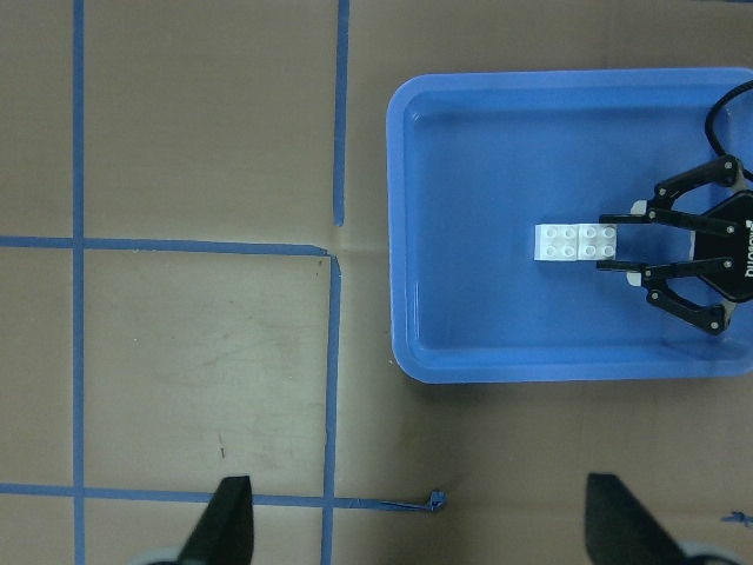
Question: Work out how far left or right the tray @ (498, 153) is from the claw. Give it in centimetres. Roughly is fine. Reply in plain English.
Answer: It comes to 9 centimeters right.

Question: What's the range from the camera to the tray @ (498, 153) in centimetres? Roughly is fine. Reply in plain English.
Answer: Somewhere near 49 centimeters.

